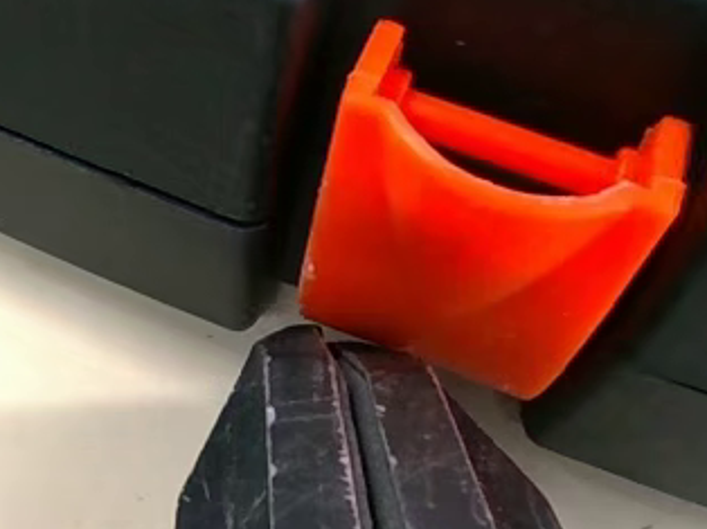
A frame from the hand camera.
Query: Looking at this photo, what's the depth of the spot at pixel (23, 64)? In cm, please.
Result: Estimated at 7.8 cm.
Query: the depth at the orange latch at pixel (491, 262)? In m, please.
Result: I'd estimate 0.072 m.
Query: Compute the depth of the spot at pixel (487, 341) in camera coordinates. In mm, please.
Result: Somewhere near 80 mm.
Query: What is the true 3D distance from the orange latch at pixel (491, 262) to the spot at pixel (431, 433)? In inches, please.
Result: Somewhere around 0.6 in.
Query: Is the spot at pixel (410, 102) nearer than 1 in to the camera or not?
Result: No
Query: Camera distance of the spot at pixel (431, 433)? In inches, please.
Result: Its depth is about 2.8 in.
